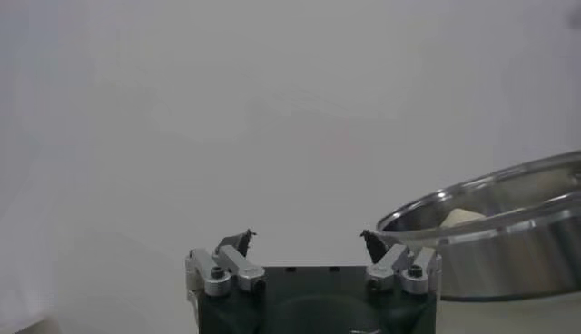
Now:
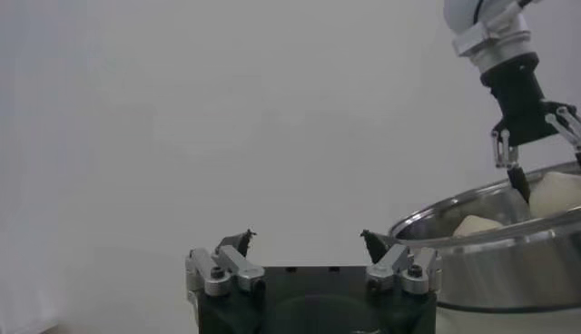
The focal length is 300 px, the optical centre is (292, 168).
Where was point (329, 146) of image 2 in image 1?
[320, 140]
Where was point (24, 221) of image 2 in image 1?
[9, 216]
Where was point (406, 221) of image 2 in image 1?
[394, 215]
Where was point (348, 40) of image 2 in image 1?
[339, 34]
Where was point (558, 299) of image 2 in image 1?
[536, 286]
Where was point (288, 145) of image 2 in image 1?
[279, 139]
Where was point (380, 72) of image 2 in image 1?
[371, 66]
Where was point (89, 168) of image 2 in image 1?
[77, 161]
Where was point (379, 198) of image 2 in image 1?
[369, 191]
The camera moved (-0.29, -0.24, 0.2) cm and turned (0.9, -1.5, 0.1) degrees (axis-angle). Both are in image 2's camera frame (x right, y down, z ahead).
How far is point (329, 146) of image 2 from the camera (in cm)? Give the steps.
In image 1: (320, 140)
Lens distortion: small
With the camera's turn undone = (320, 140) rotated by (-0.9, 1.5, -0.1) degrees = (328, 145)
Disparity in x = 328 - 329 = -1 px, too small to triangulate
Estimated depth ≈ 54.0 cm
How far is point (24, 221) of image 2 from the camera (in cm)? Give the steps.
In image 1: (9, 216)
Lens distortion: small
With the camera's turn undone = (9, 216) rotated by (-0.9, 1.5, -0.1) degrees = (23, 220)
Disparity in x = 23 - 24 = -1 px, too small to triangulate
Estimated depth ≈ 59.6 cm
